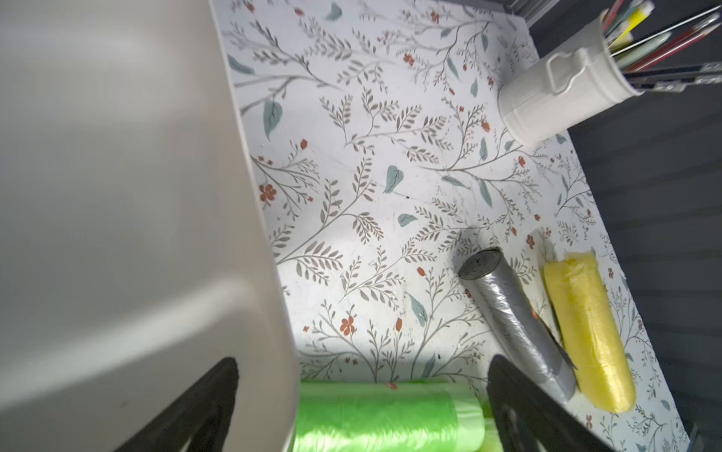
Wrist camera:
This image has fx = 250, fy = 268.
Input: A horizontal line sweeps down the photo from the top edge. Which of the light green roll located at x=352, y=416 or the yellow roll located at x=572, y=280 does it touch first?
(A) the light green roll
(B) the yellow roll
Output: (B) the yellow roll
Input: A vertical line sweeps across the photo from right to left. Which does it reach last, the yellow roll located at x=572, y=280 or the light green roll located at x=352, y=416?
(A) the light green roll
(B) the yellow roll
Output: (A) the light green roll
Input: Which gripper side, left or right, should face away from the yellow roll located at x=572, y=280 for a sideways push, as the camera sees it?
(A) left
(B) right
Output: (A) left
